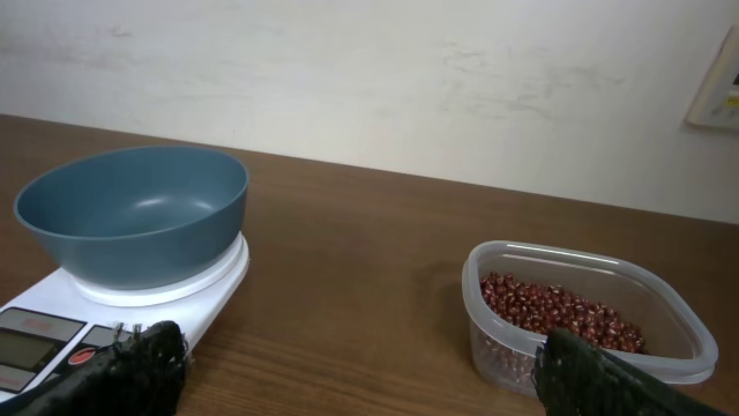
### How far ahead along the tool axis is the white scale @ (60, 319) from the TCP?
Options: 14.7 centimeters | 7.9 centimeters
14.7 centimeters

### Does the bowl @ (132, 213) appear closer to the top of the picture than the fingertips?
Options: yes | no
yes

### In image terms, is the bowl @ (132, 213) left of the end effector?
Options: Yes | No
Yes

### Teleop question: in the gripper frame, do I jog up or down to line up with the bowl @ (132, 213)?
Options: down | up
down

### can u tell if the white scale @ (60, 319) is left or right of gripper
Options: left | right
left

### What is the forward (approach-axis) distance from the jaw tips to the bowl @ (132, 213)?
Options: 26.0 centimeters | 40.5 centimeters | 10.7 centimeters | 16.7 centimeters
26.0 centimeters

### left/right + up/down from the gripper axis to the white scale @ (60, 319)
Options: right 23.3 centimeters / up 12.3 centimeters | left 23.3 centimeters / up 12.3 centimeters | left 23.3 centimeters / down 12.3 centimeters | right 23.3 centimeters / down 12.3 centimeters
left 23.3 centimeters / down 12.3 centimeters

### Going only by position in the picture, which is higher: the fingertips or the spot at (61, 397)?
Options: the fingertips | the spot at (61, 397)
the fingertips

